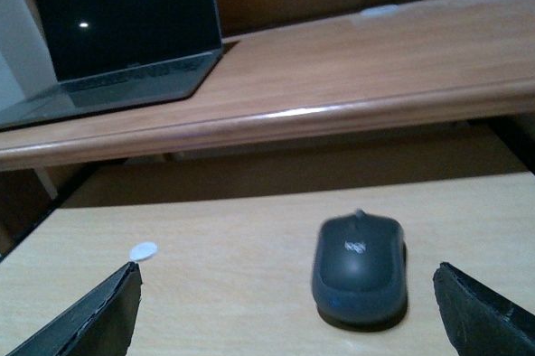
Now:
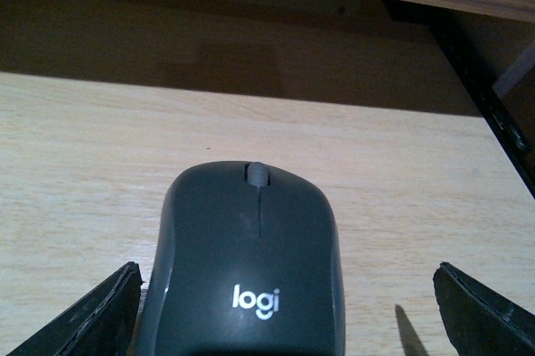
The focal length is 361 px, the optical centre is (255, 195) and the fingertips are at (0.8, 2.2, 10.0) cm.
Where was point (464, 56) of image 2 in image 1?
[514, 138]
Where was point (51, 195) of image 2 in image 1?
[268, 242]
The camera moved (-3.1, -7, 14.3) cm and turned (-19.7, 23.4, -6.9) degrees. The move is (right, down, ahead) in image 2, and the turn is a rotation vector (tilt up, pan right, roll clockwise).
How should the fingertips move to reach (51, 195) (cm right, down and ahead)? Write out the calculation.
Match in image 1: (268, 242)
Lens distortion: small
Without the rotation = (268, 242) rotated by (19.7, -23.4, 6.9) degrees = (113, 105)
Disparity in y = 105 - 195 = -90 px
Pixels from centre = 105 - 195 = -90 px
Depth = (focal length * move down - pixels from centre * move ahead) / disparity = (361 * (-7) - (-90) * 14.3) / (-90) = (-2527 - (-1287)) / (-90) = -1240 / (-90) = 13.8 cm
Right of the camera = (x - centre x) * depth / focal length = (51 - 255) * 13.8 / 361 = -7.8 cm
Down from the camera = (y - centre y) * depth / focal length = (195 - 195) * 13.8 / 361 = 0.0 cm
Offset = (right, down, depth) - fingertips = (-7.8, 0.0, 13.8) - (0.8, 2.2, 10.0) = (-8.6, -2.2, 3.8) cm
Between the fingers? no
